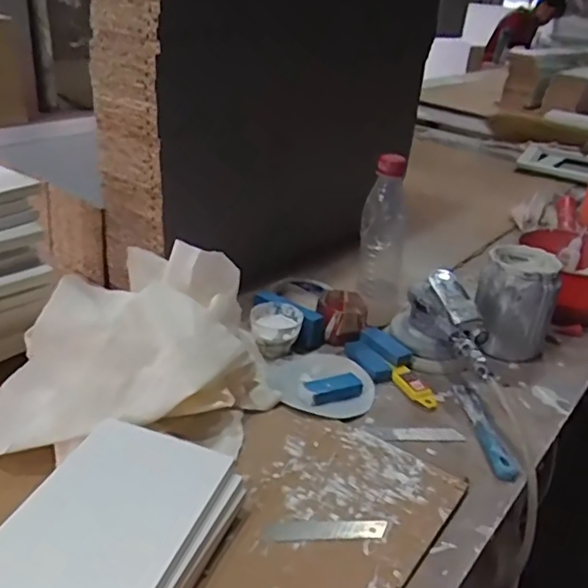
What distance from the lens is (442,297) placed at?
26.46 inches

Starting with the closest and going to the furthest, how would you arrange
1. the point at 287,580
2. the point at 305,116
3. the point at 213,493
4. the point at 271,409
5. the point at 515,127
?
the point at 287,580
the point at 213,493
the point at 271,409
the point at 305,116
the point at 515,127

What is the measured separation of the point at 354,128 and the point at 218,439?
0.804 m

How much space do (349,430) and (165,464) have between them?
194 millimetres

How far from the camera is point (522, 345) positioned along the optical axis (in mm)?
728

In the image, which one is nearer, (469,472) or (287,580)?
(287,580)

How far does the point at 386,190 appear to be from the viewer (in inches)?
27.93

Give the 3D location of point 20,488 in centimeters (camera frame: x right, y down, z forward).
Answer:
(-22.6, 16.2, 48.3)

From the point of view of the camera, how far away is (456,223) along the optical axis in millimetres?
1186

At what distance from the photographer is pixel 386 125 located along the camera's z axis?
115.1 cm

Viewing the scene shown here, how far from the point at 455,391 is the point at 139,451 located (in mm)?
364

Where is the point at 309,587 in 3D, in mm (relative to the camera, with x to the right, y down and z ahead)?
(11, 217, 430)

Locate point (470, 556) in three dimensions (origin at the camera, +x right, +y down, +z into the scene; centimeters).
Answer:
(14.2, 21.2, 47.0)

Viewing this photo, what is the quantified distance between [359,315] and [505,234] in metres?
0.617

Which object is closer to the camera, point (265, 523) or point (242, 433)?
point (265, 523)

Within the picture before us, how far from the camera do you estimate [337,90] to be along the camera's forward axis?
104.4cm

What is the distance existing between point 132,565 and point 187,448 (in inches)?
3.73

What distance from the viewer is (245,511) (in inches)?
19.17

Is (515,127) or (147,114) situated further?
(515,127)

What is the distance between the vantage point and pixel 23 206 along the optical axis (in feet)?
1.970

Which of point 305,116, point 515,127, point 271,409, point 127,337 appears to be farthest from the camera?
point 515,127

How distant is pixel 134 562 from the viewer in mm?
444

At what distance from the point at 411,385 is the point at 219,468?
265 millimetres
